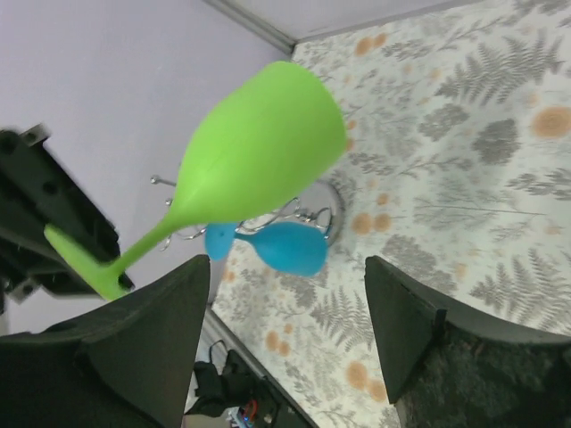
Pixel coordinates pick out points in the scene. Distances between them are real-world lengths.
The segment joining the point at [274, 413] and the point at [474, 309] has a length of 0.656 meters.
Between the point at [111, 375] and the point at [383, 45], the lens is nearest to the point at [111, 375].
The Euclidean distance from the point at [33, 178] to the point at [383, 45] measures 0.614 meters.
For the point at [474, 309] versus the point at [33, 178], closer to the camera is the point at [474, 309].
Seen from the camera, of the point at [274, 413] and the point at [535, 259] the further one is the point at [274, 413].
